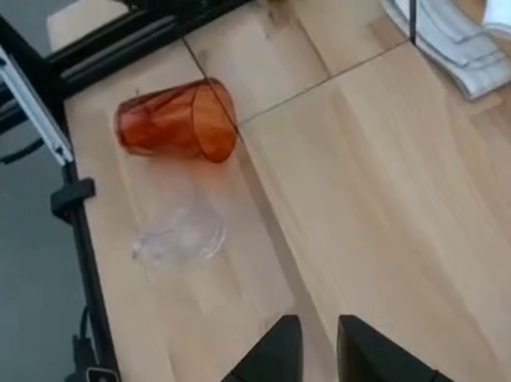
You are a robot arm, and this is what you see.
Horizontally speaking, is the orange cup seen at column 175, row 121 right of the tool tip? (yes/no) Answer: no
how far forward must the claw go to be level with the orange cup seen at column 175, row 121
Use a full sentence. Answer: Depth-wise, along the approach, the orange cup seen at column 175, row 121 lies in front of the fingers by 39.3 cm.
